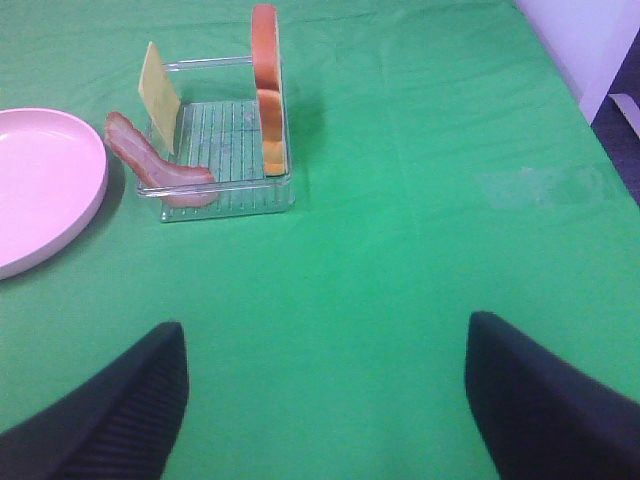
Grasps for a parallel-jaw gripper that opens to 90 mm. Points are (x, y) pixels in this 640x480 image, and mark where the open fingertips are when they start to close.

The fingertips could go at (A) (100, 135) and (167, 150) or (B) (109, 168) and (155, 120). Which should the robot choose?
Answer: A

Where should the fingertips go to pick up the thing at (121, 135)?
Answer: [[181, 224], [190, 159]]

